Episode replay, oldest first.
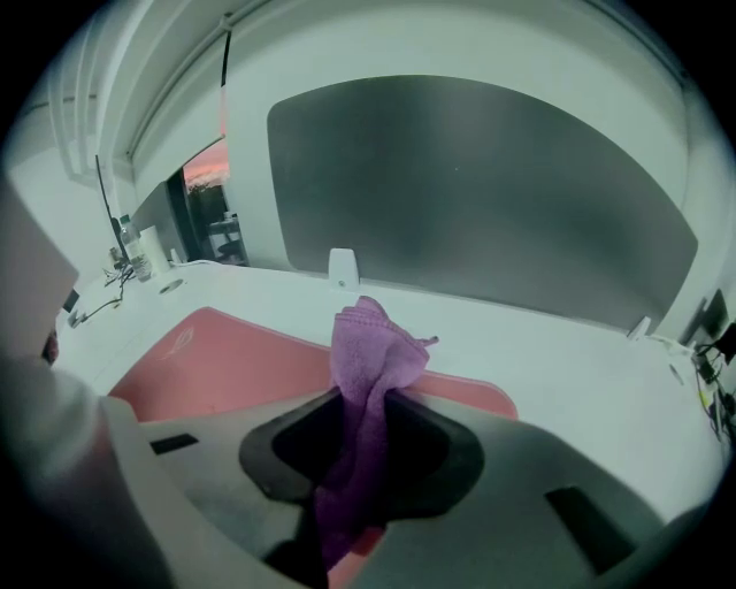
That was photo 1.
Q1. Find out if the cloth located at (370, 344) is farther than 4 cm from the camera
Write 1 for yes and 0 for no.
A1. 1

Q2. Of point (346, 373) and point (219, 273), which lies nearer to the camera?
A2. point (346, 373)

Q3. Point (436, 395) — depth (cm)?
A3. 11.9

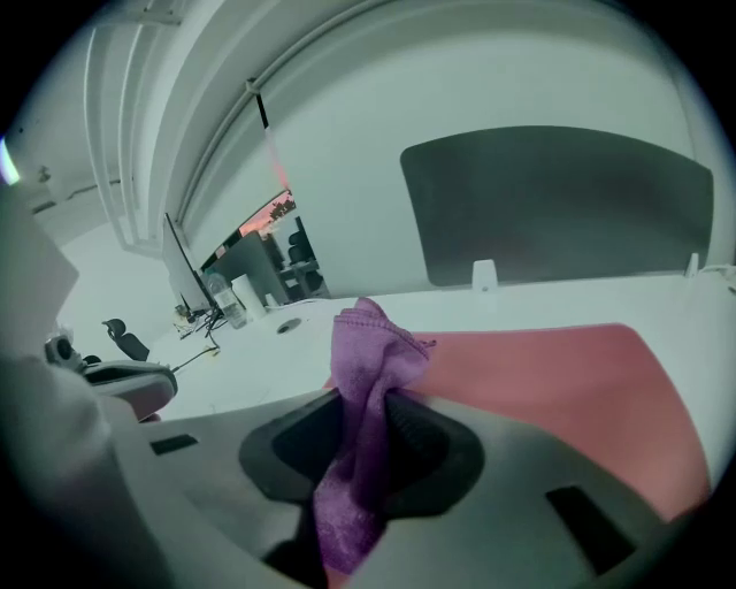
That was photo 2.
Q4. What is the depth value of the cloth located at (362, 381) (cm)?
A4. 9.3

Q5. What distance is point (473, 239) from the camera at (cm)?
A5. 23.9

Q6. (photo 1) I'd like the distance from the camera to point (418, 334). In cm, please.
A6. 17.3

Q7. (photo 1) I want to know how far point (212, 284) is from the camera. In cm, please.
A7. 26.7

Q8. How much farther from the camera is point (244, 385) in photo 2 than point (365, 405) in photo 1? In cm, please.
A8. 14.4

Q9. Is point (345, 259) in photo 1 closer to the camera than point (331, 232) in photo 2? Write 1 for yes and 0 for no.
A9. 1

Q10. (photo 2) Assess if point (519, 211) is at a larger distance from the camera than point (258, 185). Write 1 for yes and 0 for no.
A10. 0

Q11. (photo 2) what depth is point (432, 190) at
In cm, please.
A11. 22.5

